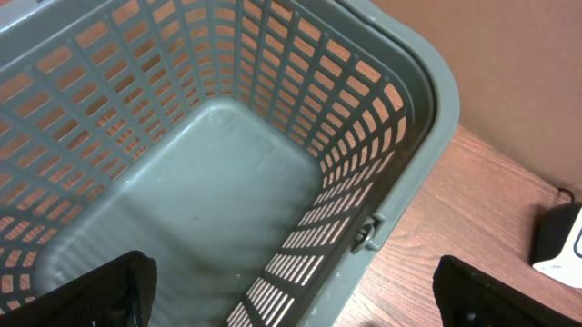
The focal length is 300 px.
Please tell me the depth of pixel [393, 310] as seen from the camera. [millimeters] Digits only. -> 439
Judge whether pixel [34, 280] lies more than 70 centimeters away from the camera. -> no
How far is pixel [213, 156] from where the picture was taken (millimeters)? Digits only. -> 447
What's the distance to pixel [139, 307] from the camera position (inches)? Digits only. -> 3.6
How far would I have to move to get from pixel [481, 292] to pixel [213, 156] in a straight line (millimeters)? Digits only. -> 412
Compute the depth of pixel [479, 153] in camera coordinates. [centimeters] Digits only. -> 56.0
